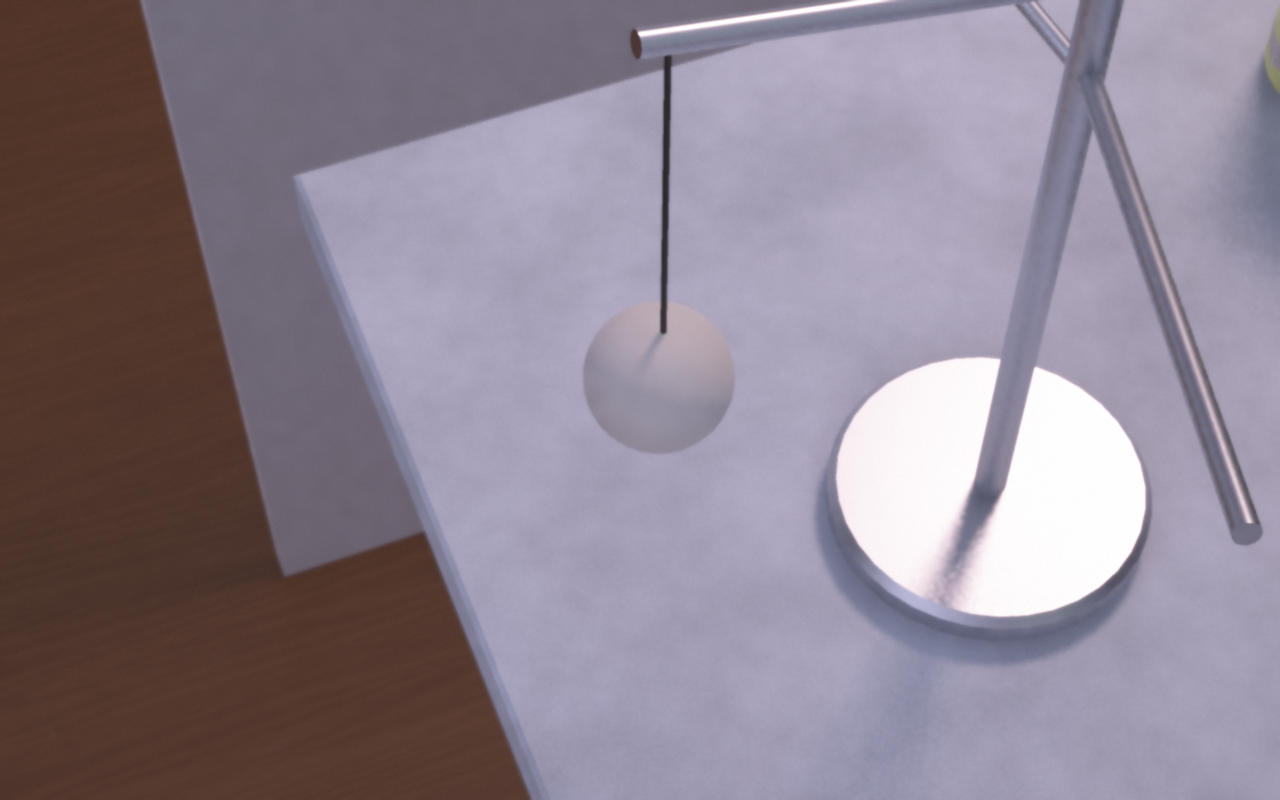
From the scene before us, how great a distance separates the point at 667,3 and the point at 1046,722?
745 millimetres

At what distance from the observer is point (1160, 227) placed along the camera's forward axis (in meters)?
0.848

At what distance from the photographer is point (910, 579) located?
74.6 centimetres

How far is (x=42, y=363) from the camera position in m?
1.834

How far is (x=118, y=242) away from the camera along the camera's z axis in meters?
1.905

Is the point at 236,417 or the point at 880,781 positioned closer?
the point at 880,781

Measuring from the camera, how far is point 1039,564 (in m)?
0.749

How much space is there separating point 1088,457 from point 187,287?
1.226 meters

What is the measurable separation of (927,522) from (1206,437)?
0.893 feet

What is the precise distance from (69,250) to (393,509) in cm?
40.3

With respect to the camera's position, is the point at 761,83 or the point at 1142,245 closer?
the point at 1142,245

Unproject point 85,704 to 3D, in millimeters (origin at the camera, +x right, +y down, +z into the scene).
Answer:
(-399, 219, 1660)

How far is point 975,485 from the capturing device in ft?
2.511

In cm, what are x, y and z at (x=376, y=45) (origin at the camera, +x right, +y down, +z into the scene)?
(-15.1, -20.3, 132.1)

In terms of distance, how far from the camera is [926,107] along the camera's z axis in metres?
0.882

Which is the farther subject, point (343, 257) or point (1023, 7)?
point (343, 257)

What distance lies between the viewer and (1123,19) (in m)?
0.908
